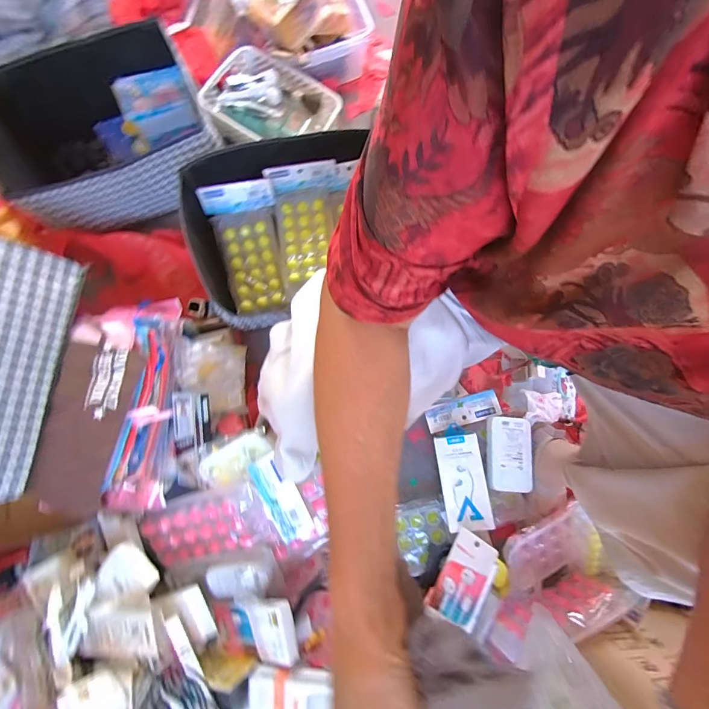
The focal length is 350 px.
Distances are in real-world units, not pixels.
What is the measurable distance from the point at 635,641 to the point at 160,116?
4.393 ft

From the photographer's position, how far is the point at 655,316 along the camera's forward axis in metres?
0.160

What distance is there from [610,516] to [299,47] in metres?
1.031

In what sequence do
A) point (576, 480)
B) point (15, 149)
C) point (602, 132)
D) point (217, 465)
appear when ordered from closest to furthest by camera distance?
point (602, 132), point (576, 480), point (217, 465), point (15, 149)

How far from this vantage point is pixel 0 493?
1.753 feet

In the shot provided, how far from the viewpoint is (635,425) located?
0.354 meters

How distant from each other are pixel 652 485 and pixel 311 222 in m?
0.679

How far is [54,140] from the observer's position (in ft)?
2.691

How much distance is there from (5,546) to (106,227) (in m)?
0.674

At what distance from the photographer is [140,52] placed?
0.751m

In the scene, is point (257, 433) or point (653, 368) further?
point (257, 433)

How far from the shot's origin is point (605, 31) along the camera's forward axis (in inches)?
3.49

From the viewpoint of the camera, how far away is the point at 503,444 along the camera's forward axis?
2.170 ft

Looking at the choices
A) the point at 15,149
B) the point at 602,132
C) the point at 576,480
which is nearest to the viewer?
the point at 602,132

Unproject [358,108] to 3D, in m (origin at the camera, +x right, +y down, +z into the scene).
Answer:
(0.010, -0.636, 0.895)

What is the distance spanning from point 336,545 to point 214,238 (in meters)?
0.684

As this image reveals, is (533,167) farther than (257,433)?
No

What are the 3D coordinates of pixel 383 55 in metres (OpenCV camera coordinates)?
(0.075, -0.786, 0.907)

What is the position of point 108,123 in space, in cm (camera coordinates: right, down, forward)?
(-58.1, -54.5, 81.7)

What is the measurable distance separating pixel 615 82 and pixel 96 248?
0.917m

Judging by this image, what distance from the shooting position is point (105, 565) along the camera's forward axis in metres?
0.544

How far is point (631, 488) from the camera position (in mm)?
326

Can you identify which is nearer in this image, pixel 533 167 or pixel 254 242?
pixel 533 167
